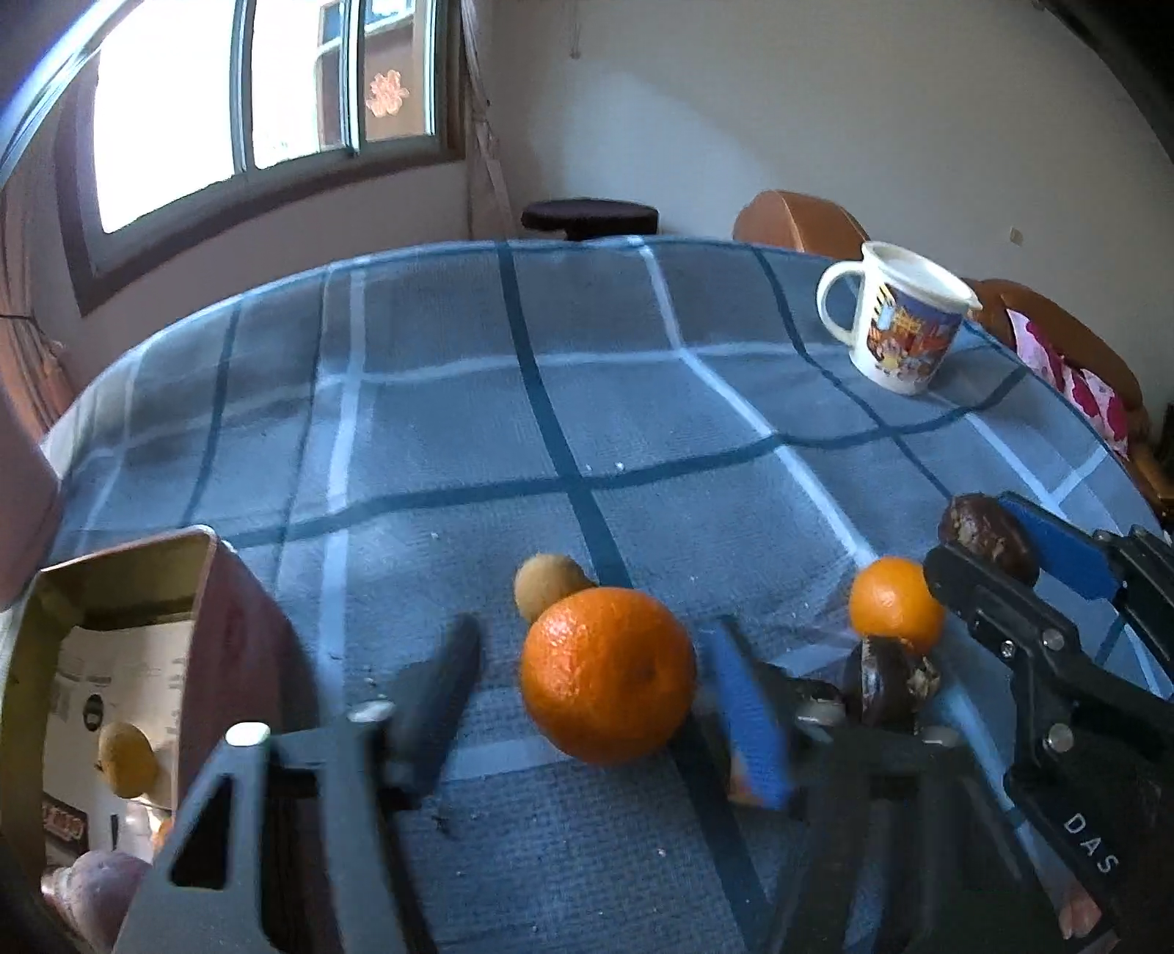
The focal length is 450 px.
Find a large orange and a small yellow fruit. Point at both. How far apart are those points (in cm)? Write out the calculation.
Large orange: pixel (609, 667), depth ≈ 9.7 cm
Small yellow fruit: pixel (548, 577), depth ≈ 13.4 cm
Gap in the image plane ≈ 2.2 cm
Depth gap = 13.4 − 9.7 = 3.7 cm
Distance = √(gap in the image plane² + depth gap²) = √(2.2² + 3.7²) = 4.3 cm
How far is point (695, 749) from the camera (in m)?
0.116
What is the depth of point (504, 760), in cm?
11.2
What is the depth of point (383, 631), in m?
0.138
